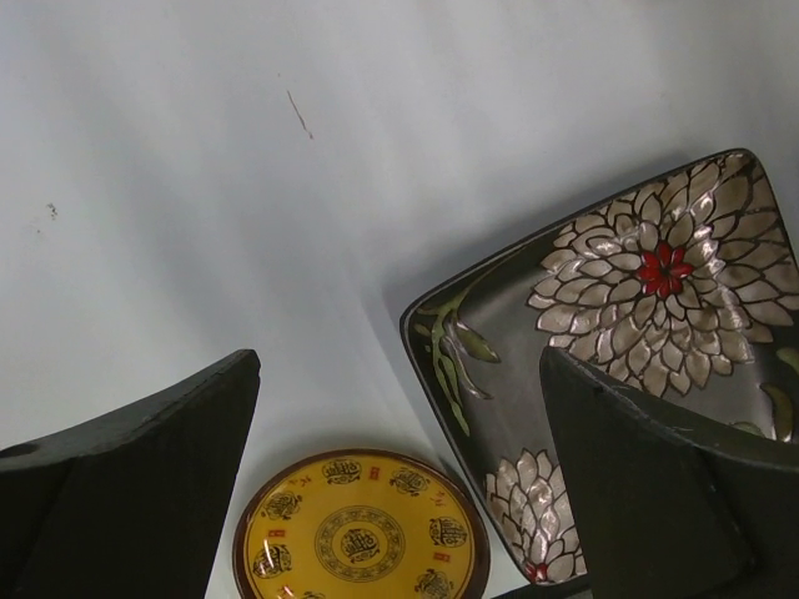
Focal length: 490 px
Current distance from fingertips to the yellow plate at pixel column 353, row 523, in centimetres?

Looks like 18.8 cm.

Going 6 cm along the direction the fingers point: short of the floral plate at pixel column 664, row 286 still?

yes

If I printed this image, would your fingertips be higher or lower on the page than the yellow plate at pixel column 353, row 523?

In the image, the fingertips appear higher than the yellow plate at pixel column 353, row 523.

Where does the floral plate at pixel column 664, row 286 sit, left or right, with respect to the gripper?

That's right.

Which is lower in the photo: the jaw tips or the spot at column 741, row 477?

The spot at column 741, row 477 is lower in the photo.

